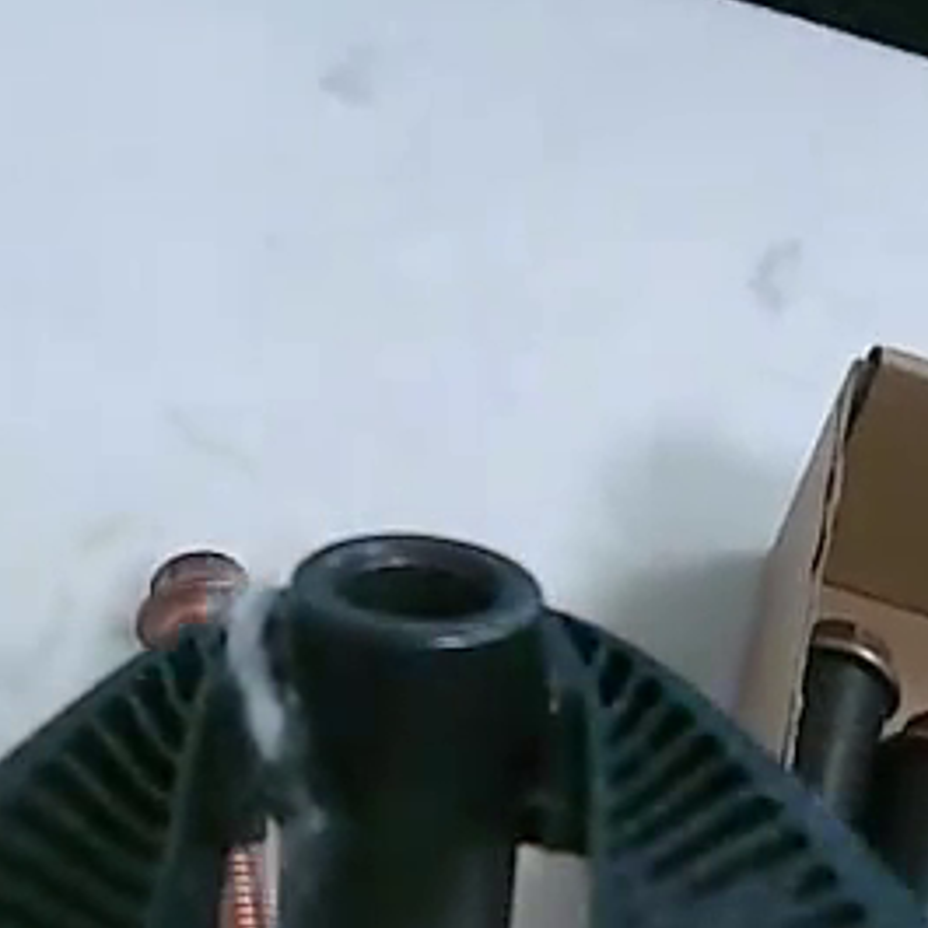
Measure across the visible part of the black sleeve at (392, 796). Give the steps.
Real size ≈ 2.1 cm
Edges: (268, 788), (540, 807)
Size in the image = √((540 − 268)² + (807 − 788)²) = 273 px
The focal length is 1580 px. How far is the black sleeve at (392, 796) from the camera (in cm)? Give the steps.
Distance from the camera = focal length × real size / size in the image = 1580 × 2.1 / 273 = 12.2 cm
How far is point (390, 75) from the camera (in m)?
0.36
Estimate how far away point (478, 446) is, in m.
0.28
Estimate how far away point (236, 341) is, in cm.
28.1
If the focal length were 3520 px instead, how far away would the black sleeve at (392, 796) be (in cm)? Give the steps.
Distance from the camera = focal length × real size / size in the image = 3520 × 2.1 / 273 = 27.1 cm
